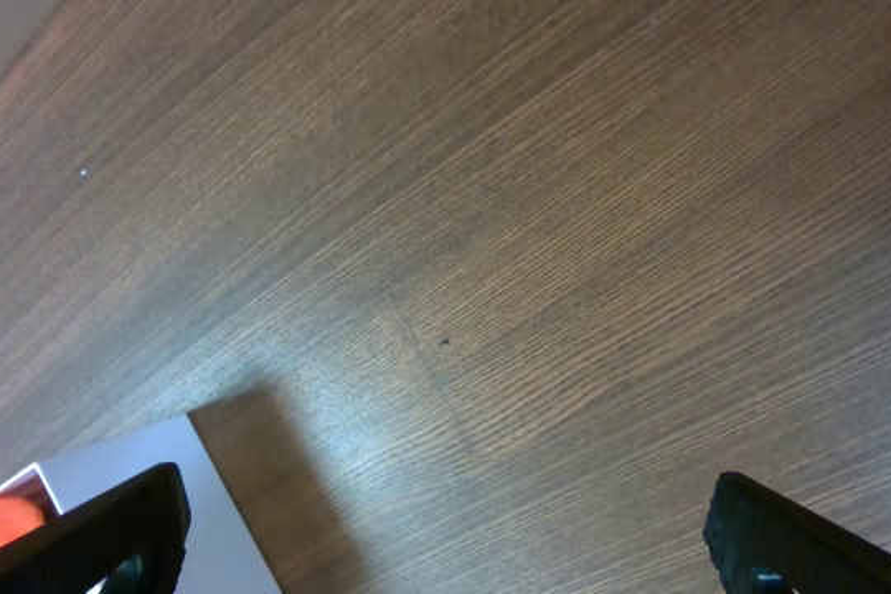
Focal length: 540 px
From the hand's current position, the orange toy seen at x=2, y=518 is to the left.
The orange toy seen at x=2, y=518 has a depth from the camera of 10.5 inches.
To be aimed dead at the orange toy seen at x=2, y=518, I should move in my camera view down.
